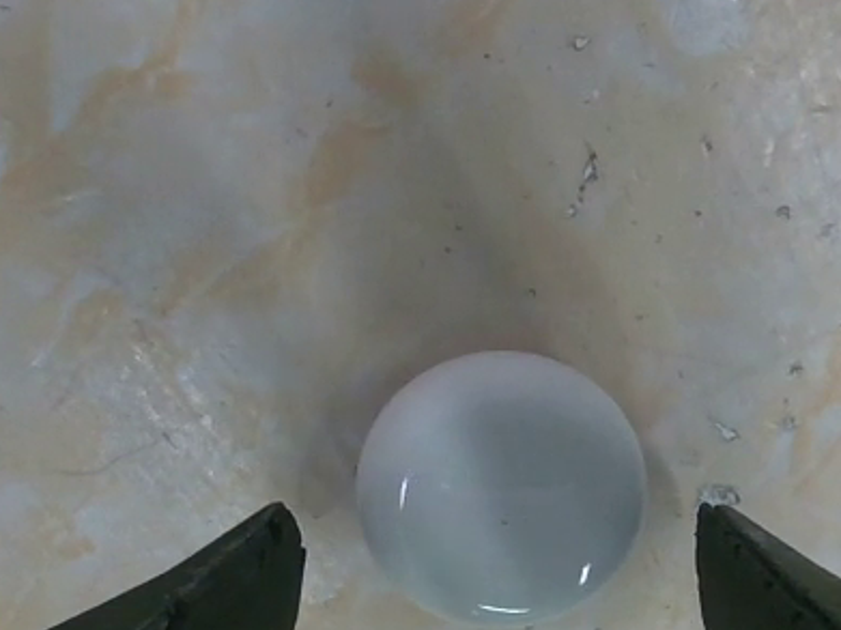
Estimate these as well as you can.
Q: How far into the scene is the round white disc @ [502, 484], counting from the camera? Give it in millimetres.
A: Close to 147 millimetres.
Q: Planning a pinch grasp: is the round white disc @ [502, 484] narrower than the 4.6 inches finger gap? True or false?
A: True
